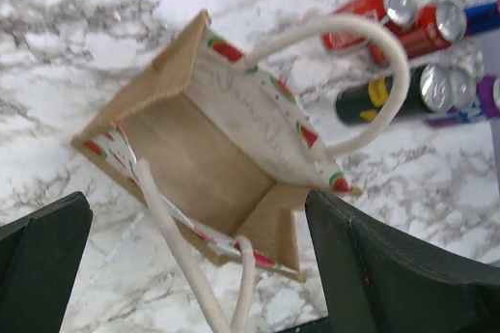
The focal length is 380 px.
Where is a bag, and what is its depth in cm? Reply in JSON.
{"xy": [234, 150], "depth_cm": 46.3}
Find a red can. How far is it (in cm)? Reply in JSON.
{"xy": [439, 26], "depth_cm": 46.4}
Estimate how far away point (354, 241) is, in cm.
10.3
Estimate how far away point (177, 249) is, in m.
0.21
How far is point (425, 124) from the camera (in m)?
0.60
